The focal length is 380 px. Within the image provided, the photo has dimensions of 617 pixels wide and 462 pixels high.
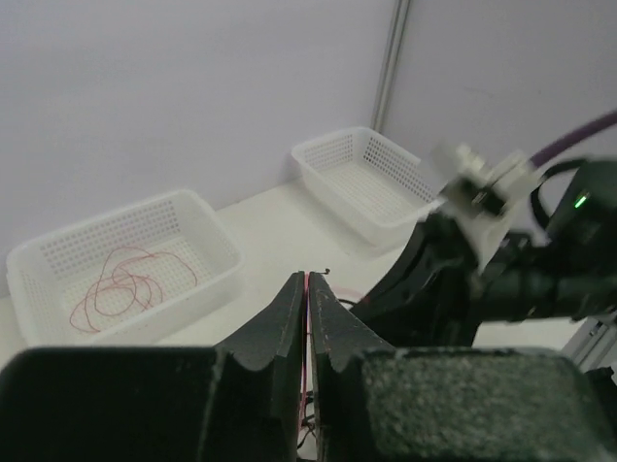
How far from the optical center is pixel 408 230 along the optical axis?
85.0 cm

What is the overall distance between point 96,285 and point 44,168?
24.1 cm

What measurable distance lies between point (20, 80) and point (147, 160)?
0.230 m

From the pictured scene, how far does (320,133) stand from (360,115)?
0.149m

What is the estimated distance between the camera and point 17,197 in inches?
23.95

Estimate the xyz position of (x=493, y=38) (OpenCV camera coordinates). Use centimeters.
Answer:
(37.7, -39.5, 77.7)

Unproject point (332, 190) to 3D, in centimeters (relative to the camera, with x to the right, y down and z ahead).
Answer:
(5.0, -9.0, 86.4)

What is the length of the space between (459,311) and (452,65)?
78.4cm

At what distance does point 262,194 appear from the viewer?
0.973 metres

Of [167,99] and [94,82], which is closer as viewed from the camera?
[94,82]

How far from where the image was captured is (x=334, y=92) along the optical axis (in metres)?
0.934

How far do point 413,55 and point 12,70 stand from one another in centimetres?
81.4

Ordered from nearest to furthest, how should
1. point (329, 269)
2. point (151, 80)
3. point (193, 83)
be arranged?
1. point (151, 80)
2. point (193, 83)
3. point (329, 269)

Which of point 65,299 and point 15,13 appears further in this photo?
point 65,299

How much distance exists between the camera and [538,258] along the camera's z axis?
260mm

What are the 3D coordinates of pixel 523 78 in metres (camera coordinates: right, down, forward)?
(0.430, -0.308, 0.762)

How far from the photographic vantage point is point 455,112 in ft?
2.977

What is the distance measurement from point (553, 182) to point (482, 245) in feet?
2.293

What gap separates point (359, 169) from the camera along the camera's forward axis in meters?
1.085

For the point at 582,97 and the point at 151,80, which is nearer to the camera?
the point at 151,80

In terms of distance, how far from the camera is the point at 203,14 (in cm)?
62.9

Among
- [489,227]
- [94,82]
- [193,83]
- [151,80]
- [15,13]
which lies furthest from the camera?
[193,83]

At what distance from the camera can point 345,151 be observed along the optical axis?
42.08 inches
